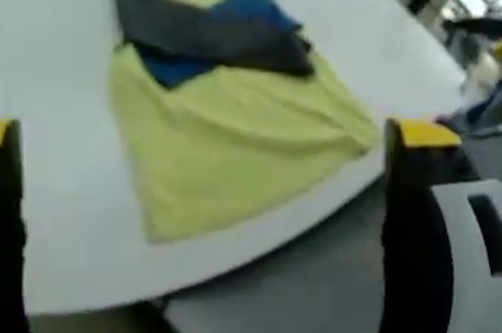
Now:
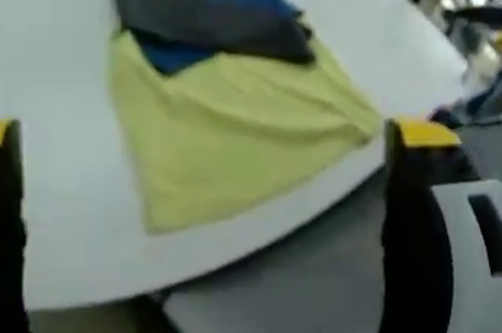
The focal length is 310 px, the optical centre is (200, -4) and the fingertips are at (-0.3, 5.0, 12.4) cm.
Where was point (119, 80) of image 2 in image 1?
[120, 92]
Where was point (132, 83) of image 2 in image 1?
[134, 95]
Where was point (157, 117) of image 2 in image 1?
[157, 129]
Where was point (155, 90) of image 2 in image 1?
[157, 103]
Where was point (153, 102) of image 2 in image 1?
[154, 114]
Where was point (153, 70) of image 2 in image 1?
[154, 83]
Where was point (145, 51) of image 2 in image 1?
[147, 64]
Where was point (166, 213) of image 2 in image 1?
[166, 223]
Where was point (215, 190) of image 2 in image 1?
[215, 200]
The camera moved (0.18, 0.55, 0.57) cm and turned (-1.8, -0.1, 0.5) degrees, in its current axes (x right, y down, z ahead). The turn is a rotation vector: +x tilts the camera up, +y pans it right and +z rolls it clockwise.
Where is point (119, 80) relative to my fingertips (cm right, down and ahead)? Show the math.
In image 1: (120, 92)
Lens distortion: small
With the camera's turn undone = (120, 92) rotated by (1.8, 0.1, -0.5) degrees = (122, 82)
Parallax in x = 122 - 119 = 3 px, too small to triangulate
Depth by eye ≈ 32.6 cm
Right of the camera ≈ -8.9 cm
Down from the camera ≈ 9.4 cm
From the fingertips = (right, down, depth) - fingertips = (-8.9, 9.4, 32.6) - (-0.3, 5.0, 12.4) = (-8.6, 4.4, 20.2) cm
Between the fingers? no
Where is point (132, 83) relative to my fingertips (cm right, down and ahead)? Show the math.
In image 1: (134, 95)
Lens distortion: small
With the camera's turn undone = (134, 95) rotated by (1.8, 0.1, -0.5) degrees = (136, 85)
Parallax in x = 136 - 132 = 4 px, too small to triangulate
Depth by eye ≈ 32.6 cm
Right of the camera ≈ -7.5 cm
Down from the camera ≈ 9.6 cm
From the fingertips = (right, down, depth) - fingertips = (-7.5, 9.6, 32.6) - (-0.3, 5.0, 12.4) = (-7.2, 4.6, 20.2) cm
Between the fingers? no
